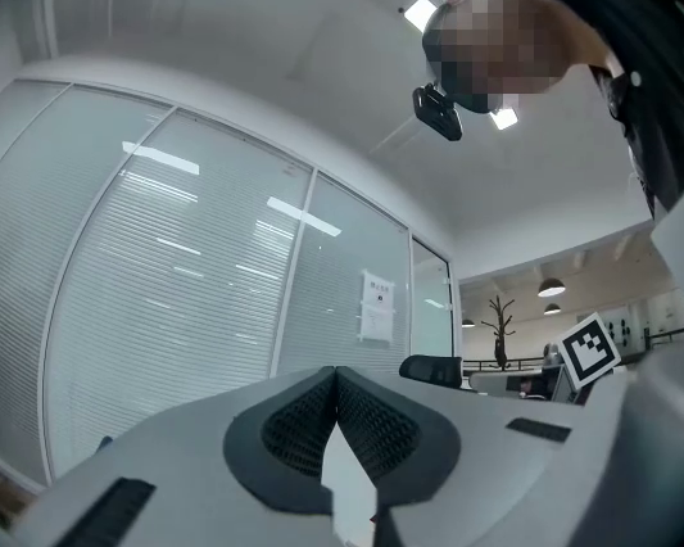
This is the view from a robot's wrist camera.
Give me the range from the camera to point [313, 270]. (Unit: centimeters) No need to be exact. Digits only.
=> 111
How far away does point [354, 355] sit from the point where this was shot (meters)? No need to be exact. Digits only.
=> 1.13
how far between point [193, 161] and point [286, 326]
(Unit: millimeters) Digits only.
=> 1055
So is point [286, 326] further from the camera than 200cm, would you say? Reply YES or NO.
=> NO
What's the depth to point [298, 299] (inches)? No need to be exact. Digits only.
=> 40
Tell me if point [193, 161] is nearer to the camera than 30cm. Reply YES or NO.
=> NO
